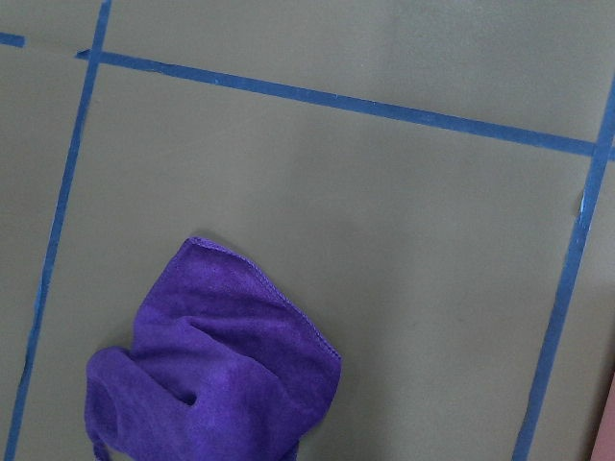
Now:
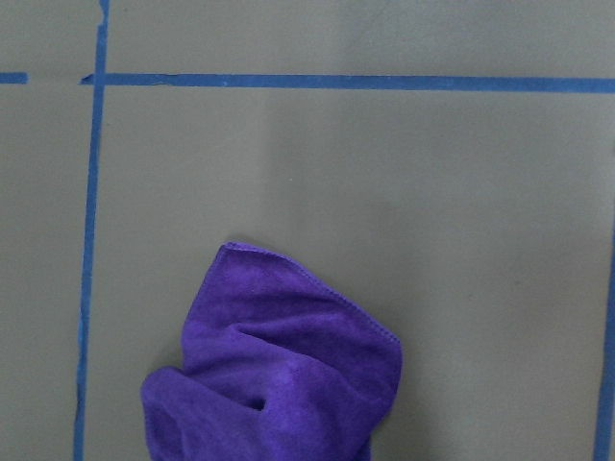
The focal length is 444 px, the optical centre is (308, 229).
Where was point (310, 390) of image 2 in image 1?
[246, 392]
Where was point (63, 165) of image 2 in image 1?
[47, 134]
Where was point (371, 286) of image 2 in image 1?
[324, 301]
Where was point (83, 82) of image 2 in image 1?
[78, 55]
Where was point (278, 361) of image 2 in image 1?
[218, 360]
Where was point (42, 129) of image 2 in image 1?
[32, 94]
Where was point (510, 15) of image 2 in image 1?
[498, 64]
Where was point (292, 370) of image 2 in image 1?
[230, 371]
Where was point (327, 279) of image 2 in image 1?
[283, 287]
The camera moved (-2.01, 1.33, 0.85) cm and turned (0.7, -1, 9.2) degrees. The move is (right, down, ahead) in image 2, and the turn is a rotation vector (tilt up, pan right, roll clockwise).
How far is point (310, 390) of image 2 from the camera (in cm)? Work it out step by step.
In image 1: (246, 392)
Lens distortion: small
Corrected for the turn = (246, 392) rotated by (-0.7, 1, -9.2) degrees = (281, 405)
Disparity in x = 281 - 310 = -29 px
Pixels from centre = 281 - 308 = -27 px
Depth = (focal length · move right - pixels from centre · move ahead) / disparity = (444 · (-2.01) - (-27) · 0.85) / (-29) = (-892.44 - (-22.95)) / (-29) = -869.49 / (-29) = 30.0 cm
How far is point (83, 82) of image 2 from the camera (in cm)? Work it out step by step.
In image 1: (78, 55)
Lens distortion: small
Corrected for the turn = (78, 55) rotated by (-0.7, 1, -9.2) degrees = (65, 101)
Disparity in y = 101 - 82 = 19 px
Pixels from centre = 101 - 229 = -128 px
Depth = (focal length · move down - pixels from centre · move ahead) / disparity = (444 · 1.33 - (-128) · 0.85) / 19 = (590.52 - (-108.8)) / 19 = 699.32 / 19 = 36.8 cm
